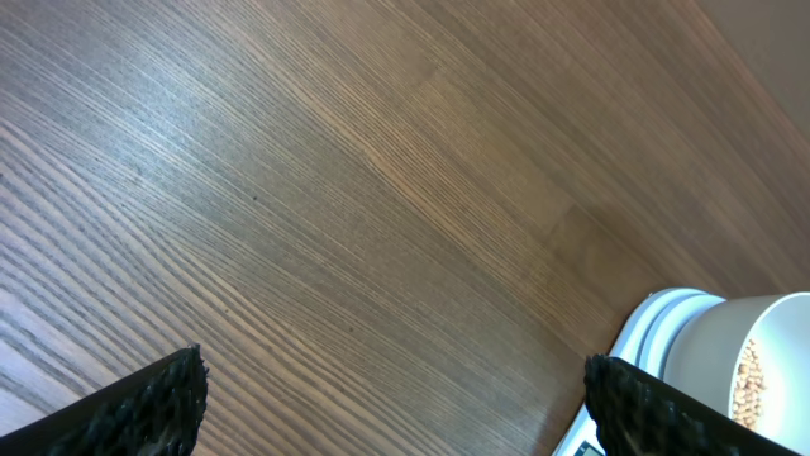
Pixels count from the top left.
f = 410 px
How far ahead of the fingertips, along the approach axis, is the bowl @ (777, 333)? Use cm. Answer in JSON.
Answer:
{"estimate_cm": 19.8}
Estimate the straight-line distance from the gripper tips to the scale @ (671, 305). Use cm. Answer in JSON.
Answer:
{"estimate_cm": 34.0}
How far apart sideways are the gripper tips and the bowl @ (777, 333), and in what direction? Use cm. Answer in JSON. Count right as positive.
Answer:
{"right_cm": 31.2}
